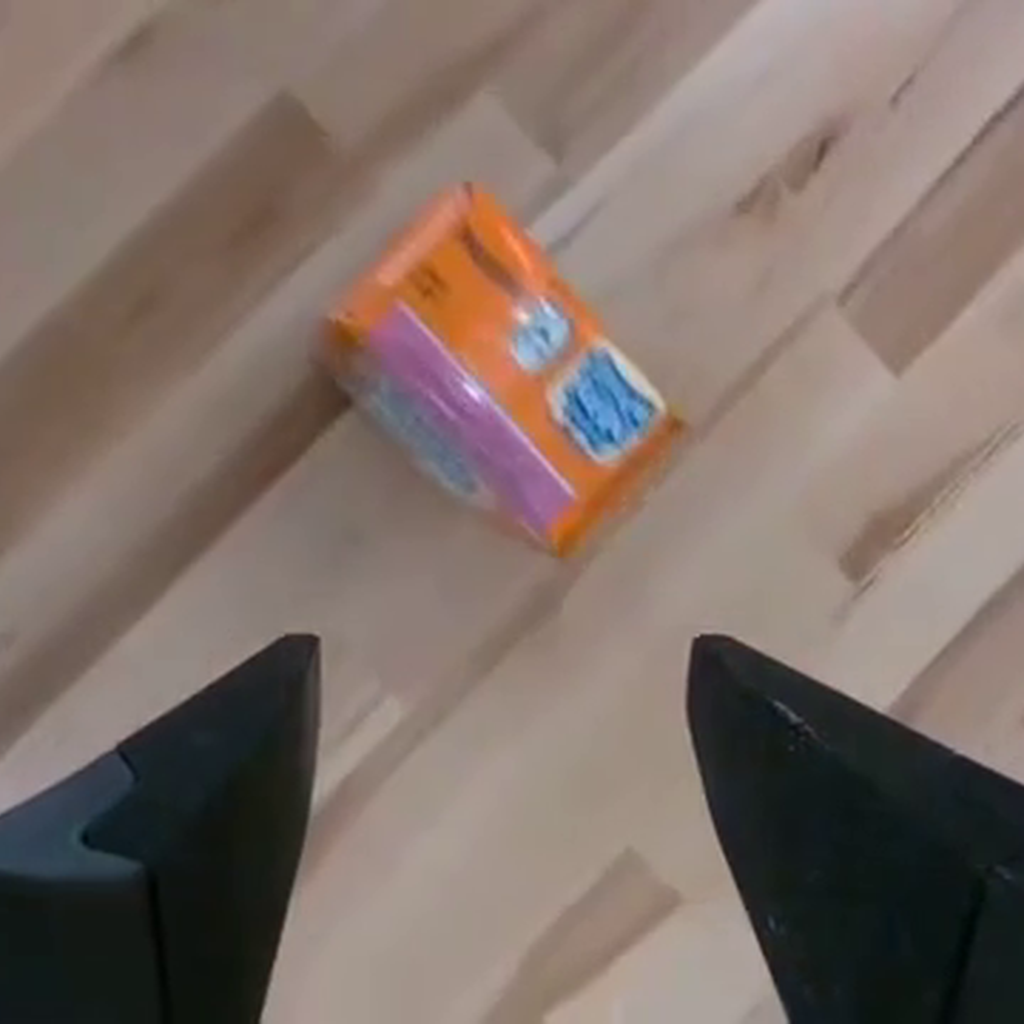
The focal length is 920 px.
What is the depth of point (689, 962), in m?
0.349
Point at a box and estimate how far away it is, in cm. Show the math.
Pixel: (496, 371)
Edges: (382, 254), (623, 511)
Size in pixels = sqrt((623 - 382)^2 + (511 - 254)^2) = 352 px
Physical size: about 7.5 cm
Distance from the camera = focal length * physical size / size in pixels = 920 * 7.5 / 352 = 19.6 cm
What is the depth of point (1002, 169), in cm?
33.9
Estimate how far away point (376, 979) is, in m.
0.331
